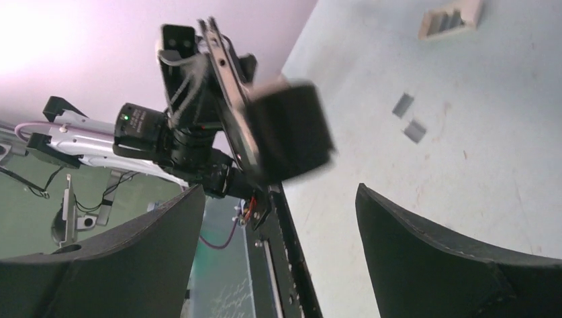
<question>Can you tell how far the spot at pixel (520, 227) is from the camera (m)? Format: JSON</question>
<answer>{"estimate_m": 0.200}</answer>
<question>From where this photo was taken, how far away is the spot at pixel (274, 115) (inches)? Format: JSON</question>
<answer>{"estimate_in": 3.0}</answer>
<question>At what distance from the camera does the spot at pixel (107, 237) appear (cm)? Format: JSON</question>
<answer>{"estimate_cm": 8.1}</answer>
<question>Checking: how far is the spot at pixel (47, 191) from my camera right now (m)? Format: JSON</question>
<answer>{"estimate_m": 0.864}</answer>
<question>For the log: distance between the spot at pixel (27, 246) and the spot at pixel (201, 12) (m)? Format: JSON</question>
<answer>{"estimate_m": 0.869}</answer>
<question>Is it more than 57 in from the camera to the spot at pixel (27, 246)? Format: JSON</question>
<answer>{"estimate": false}</answer>
